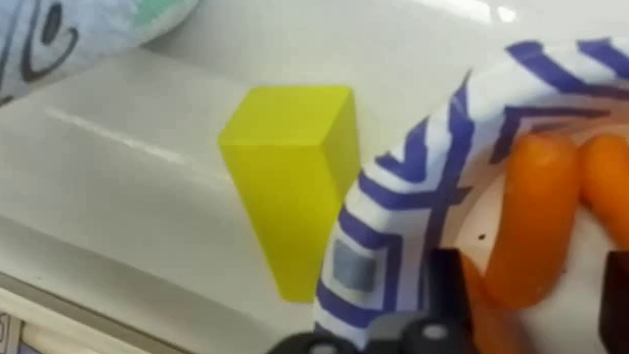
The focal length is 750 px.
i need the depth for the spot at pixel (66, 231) I'd estimate 25.4 cm.
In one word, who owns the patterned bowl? Unknown
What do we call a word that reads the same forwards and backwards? A word that reads the same both ways is called a palindrome.
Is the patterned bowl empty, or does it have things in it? It has things in it
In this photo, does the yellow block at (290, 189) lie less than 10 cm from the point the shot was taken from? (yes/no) no
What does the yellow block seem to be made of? Painted wood or plastic
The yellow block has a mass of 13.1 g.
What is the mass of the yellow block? 13.1 g
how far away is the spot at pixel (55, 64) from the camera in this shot I'd estimate 15.6 cm.
